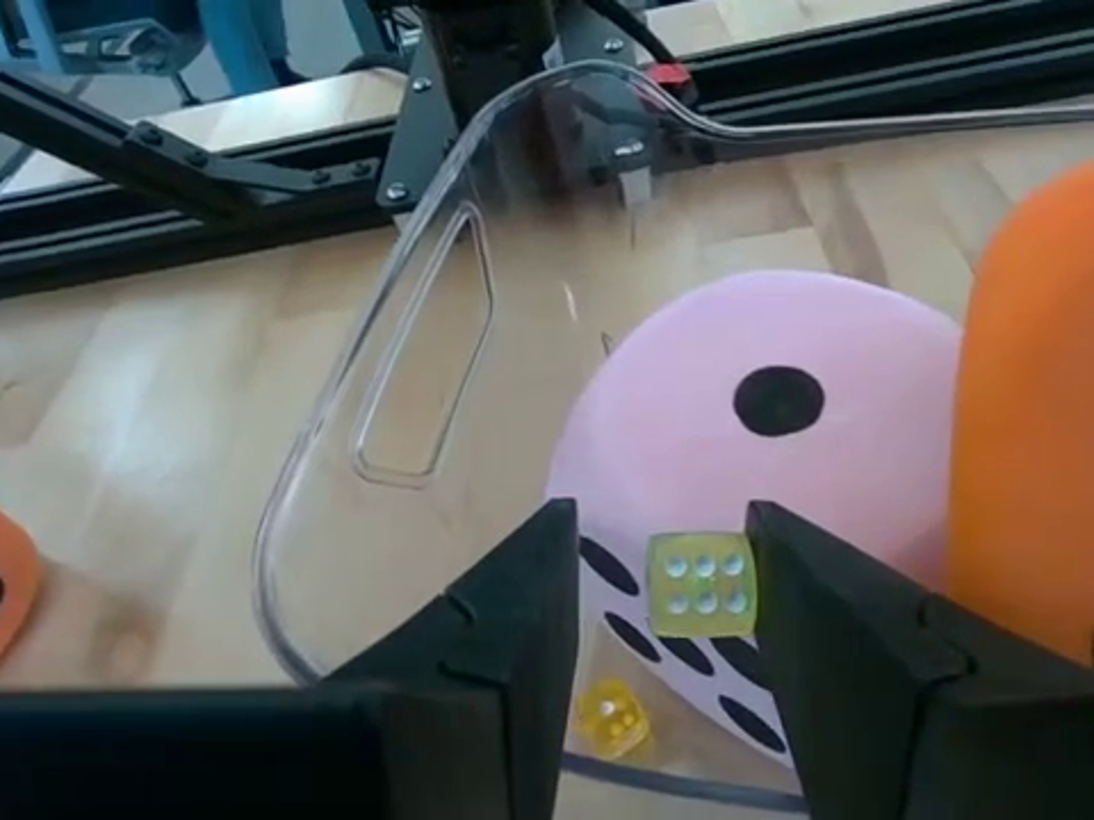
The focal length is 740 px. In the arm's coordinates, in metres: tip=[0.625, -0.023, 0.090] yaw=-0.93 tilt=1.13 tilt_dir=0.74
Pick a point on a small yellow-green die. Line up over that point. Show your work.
Small yellow-green die: pixel (700, 584)
Where the gripper would land: (721, 754)
Error right in the image ≈ 0.004 m
Error up in the image ≈ -0.010 m, after correcting for the viewing angle (in raw pixels, the point is above the landing spot)
Image right, in the arm's axes = (cos(yaw), sin(yaw)) = (cos(-0.93), sin(-0.93)) = (0.598, -0.802)
Image up, in the arm's axes = (-sin(yaw), cos(yaw)) = (0.802, 0.598)
Move = error right × image right + error up × image up = 0.004 × (0.598, -0.802) + (-0.010) × (0.802, 0.598) = (-0.006, -0.009) m
Target = tip + move = (0.625, -0.023) + (-0.006, -0.009) = (0.619, -0.032) m
Length of the move = √((-0.006)² + (-0.009)²) = 0.011 m
Lined up to begin with (within 0.02 m)? 0.011 < 0.02, so yes
